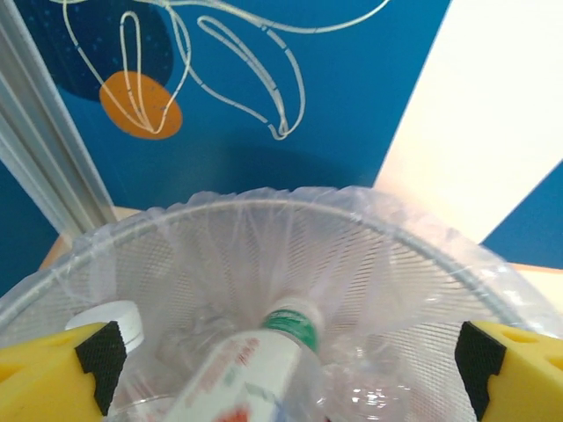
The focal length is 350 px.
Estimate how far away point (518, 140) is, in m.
0.239
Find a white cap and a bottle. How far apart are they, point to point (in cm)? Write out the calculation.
White cap: at (302, 305), depth: about 22.7 cm
Bottle: at (147, 390), depth: about 22.8 cm
Difference in the image plane: about 11.8 cm
Depth difference = 22.8 - 22.7 = 0.1 cm
Total distance = sqrt(difference in the image plane^2 + depth difference^2) = sqrt(11.8^2 + 0.1^2) = 11.8 cm
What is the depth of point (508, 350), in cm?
7.3
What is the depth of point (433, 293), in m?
0.182
